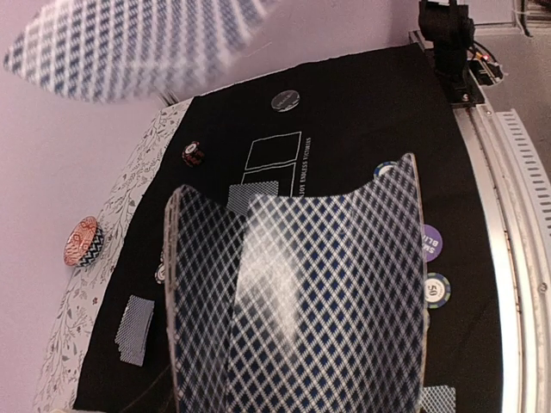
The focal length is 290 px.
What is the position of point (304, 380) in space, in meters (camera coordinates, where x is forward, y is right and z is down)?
(0.069, 0.008, 0.048)

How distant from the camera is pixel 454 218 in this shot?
0.980ft

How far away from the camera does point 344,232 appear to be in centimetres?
8.7

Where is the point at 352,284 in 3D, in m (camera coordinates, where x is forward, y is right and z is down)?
(0.079, 0.022, 0.023)

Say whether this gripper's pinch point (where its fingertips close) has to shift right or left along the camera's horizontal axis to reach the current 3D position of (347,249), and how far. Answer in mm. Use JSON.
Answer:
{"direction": "right", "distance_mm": 22}

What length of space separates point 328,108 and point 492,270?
37.8 centimetres

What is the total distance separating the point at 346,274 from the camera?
81mm

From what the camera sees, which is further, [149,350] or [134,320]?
[134,320]

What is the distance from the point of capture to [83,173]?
0.607m

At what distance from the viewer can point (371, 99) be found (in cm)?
47.6

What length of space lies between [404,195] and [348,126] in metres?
0.415

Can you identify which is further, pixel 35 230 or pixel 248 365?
pixel 35 230

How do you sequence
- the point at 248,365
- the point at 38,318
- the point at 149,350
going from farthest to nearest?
1. the point at 38,318
2. the point at 149,350
3. the point at 248,365

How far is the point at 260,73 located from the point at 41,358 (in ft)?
2.961

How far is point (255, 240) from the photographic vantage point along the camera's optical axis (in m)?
0.090

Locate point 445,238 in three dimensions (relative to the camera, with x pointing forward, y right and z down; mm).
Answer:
(292, 195, 41)

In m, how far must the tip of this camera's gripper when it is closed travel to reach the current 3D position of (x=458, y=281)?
0.258

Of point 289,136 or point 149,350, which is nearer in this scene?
point 149,350

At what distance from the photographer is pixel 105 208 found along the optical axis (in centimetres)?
64.3

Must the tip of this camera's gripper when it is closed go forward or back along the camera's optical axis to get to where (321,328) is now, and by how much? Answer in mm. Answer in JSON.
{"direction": "back", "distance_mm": 18}

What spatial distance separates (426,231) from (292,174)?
0.219m

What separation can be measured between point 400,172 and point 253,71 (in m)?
0.777

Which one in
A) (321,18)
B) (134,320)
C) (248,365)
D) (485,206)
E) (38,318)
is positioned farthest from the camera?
(321,18)

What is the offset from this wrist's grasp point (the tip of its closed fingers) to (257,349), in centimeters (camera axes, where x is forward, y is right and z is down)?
(-1.9, -0.5, -1.1)

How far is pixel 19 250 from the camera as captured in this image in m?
0.443

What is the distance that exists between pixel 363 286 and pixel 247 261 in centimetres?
3.5

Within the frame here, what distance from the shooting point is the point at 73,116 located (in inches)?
22.95
